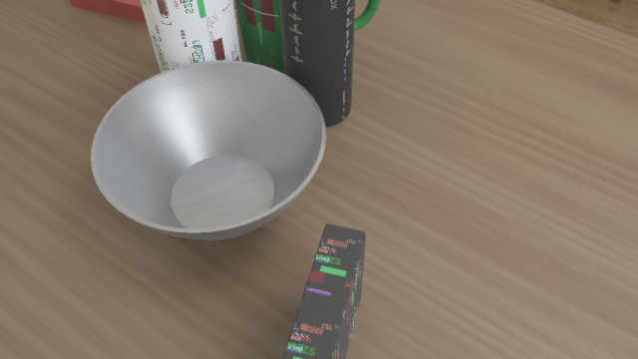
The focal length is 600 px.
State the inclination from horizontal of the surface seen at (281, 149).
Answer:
~56°
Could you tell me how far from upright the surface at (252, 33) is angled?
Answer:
~2°
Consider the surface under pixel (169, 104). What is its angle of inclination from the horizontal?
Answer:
~61°
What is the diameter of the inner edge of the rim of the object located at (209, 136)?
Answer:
~148 mm
